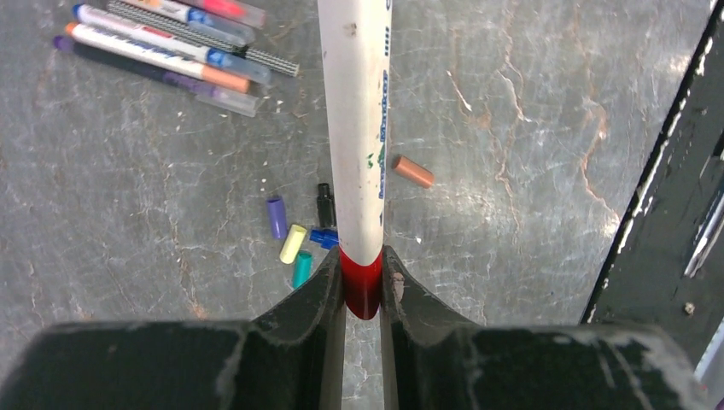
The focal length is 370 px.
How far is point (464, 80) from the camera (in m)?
0.267
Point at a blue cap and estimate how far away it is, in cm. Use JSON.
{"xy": [325, 237], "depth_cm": 29.0}
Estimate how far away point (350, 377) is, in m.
0.342
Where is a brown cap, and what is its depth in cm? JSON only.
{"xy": [405, 166], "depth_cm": 27.6}
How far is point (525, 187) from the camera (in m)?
0.291
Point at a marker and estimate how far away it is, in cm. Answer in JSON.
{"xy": [96, 38], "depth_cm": 24.6}
